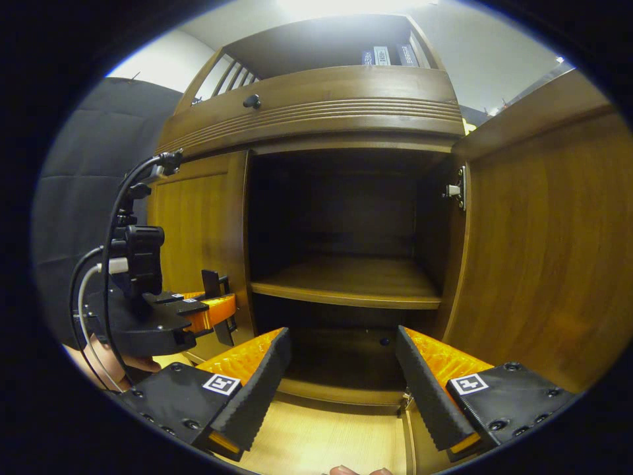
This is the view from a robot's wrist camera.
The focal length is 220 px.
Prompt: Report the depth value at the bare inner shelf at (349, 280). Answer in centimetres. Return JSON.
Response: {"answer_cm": 32.6}

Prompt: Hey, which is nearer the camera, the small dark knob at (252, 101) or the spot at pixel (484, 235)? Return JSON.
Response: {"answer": "spot at pixel (484, 235)"}

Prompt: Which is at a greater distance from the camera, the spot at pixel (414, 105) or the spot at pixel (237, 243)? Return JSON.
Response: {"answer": "spot at pixel (237, 243)"}

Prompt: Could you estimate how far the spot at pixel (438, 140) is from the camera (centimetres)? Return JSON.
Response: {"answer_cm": 19.6}

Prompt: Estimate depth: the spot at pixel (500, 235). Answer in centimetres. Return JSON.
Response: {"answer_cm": 11.9}

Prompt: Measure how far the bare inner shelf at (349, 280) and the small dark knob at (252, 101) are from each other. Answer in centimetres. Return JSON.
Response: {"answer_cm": 34.3}

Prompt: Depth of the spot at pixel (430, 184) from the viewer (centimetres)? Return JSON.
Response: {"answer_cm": 33.8}

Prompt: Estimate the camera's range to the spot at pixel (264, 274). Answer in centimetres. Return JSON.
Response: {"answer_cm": 34.4}

